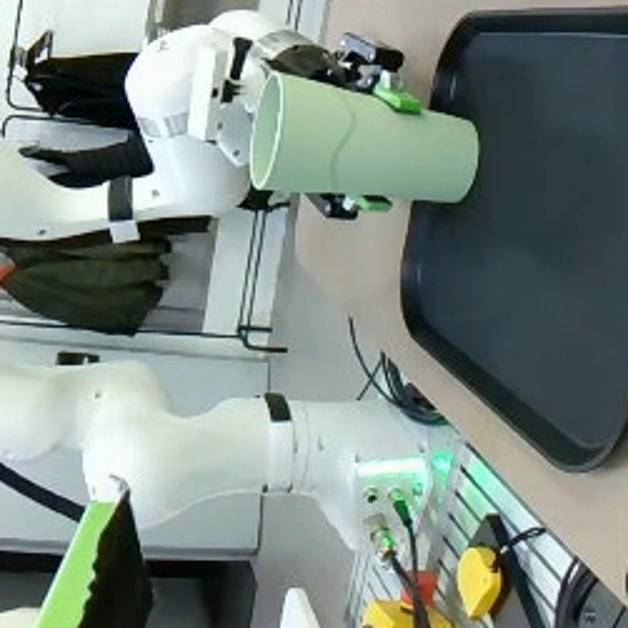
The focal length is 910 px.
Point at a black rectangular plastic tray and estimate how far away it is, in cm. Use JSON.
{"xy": [536, 276], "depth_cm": 57.9}
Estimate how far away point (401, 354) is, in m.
0.79
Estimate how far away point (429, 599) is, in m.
0.95
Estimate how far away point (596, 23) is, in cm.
52.5
